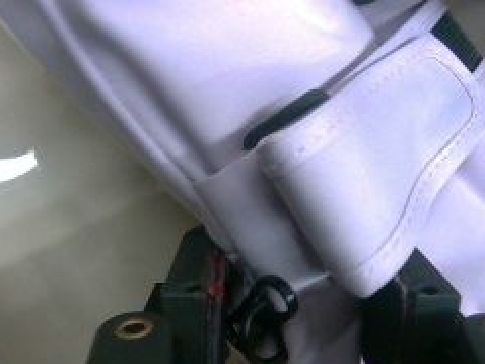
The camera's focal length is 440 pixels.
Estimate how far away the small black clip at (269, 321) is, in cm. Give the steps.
Physical size ≈ 1.6 cm
Endpoints: (244, 355), (293, 291)
Apparent size = √((293 − 244)² + (355 − 291)²) = 81 px
Depth = focal length × physical size ÷ apparent size = 440 × 1.6 ÷ 81 = 8.7 cm
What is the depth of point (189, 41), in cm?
7.6
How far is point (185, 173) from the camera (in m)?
0.086
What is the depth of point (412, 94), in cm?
8.2
